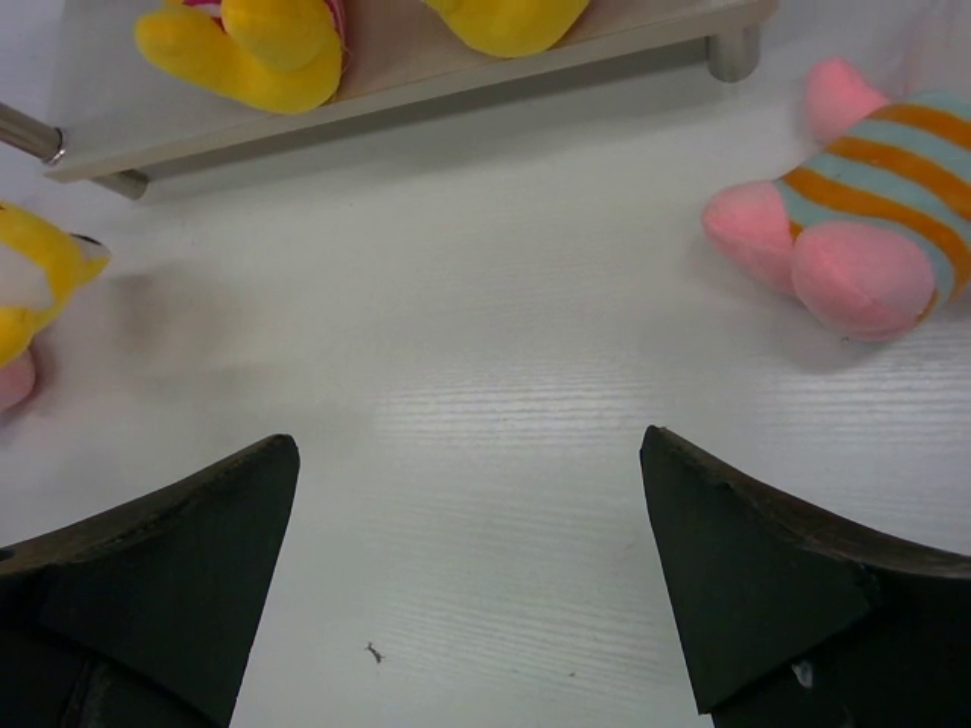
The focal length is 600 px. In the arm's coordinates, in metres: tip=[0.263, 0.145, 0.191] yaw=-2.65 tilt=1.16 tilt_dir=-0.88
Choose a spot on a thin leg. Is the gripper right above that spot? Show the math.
Thin leg: at (733, 52)
Going straight down, the gripper lands at: (619, 481)
Error right in the picture: about 0.075 m
Error up in the picture: about 0.198 m
Picture right, in the arm's axes = (cos(yaw), sin(yaw)) = (cos(-2.65), sin(-2.65)) = (-0.882, -0.472)
Picture up, in the arm's axes = (-sin(yaw), cos(yaw)) = (0.472, -0.882)
Move = error right * picture right + error up * picture up = 0.075 * (-0.882, -0.472) + 0.198 * (0.472, -0.882) = (0.027, -0.210) m
Target = tip + move = (0.263, 0.145) + (0.027, -0.210) = (0.290, -0.065) m
Length of the move = sqrt(0.027^2 + (-0.210)^2) = 0.212 m
Lined up (within 0.02 m)? 0.212 >= 0.02, so no
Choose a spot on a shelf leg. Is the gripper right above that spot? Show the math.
Shelf leg: at (28, 135)
Going straight down, the gripper lands at: (619, 481)
Error right in the picture: about -0.370 m
Error up in the picture: about 0.240 m
Picture right, in the arm's axes = (cos(yaw), sin(yaw)) = (cos(-2.65), sin(-2.65)) = (-0.882, -0.472)
Picture up, in the arm's axes = (-sin(yaw), cos(yaw)) = (0.472, -0.882)
Move = error right * picture right + error up * picture up = -0.370 * (-0.882, -0.472) + 0.240 * (0.472, -0.882) = (0.440, -0.037) m
Target = tip + move = (0.263, 0.145) + (0.440, -0.037) = (0.703, 0.108) m
Length of the move = sqrt(0.440^2 + (-0.037)^2) = 0.442 m
Lined up (within 0.02 m)? 0.442 >= 0.02, so no
